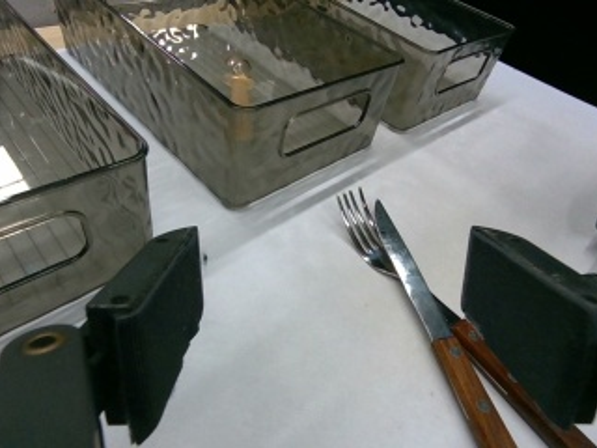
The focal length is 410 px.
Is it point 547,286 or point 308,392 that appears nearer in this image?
point 547,286

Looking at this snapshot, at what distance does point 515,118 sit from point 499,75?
103 mm

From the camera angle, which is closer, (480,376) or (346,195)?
(480,376)

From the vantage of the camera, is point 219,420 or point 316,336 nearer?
point 219,420

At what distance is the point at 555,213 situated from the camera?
0.32 m

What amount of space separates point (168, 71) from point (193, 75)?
0.095 ft

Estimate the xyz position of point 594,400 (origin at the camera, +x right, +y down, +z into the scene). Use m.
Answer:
(0.052, 0.031, 0.070)

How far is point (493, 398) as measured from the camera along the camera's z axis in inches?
8.02

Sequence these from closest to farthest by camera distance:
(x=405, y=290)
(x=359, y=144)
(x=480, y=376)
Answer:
(x=480, y=376) → (x=405, y=290) → (x=359, y=144)

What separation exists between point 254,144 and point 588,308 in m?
0.19

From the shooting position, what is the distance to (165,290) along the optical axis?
0.249 feet

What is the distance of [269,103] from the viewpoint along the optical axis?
0.22 m

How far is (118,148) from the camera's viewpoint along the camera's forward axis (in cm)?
20.3

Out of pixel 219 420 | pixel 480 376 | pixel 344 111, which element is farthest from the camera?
pixel 344 111

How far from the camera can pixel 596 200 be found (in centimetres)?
34.6

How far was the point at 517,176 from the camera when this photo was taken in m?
0.35

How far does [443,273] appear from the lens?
10.16 inches

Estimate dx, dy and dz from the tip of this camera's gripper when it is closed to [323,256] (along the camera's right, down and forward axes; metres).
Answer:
(0.005, 0.013, 0.138)

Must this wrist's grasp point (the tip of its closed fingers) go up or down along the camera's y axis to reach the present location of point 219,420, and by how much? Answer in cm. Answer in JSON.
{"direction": "down", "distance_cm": 7.8}

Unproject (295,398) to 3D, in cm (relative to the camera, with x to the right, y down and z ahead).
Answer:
(-0.1, 8.1, 18.8)

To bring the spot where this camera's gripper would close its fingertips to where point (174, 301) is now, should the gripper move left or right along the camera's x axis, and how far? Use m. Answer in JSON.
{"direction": "left", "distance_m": 0.035}

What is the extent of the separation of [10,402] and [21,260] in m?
0.19

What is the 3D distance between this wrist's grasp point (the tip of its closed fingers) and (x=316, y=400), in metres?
0.11

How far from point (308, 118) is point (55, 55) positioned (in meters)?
0.19

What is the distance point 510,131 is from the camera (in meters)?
0.41

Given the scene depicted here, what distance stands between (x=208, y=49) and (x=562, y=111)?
40.1cm

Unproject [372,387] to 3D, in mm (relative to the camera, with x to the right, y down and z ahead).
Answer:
(36, 80, 198)
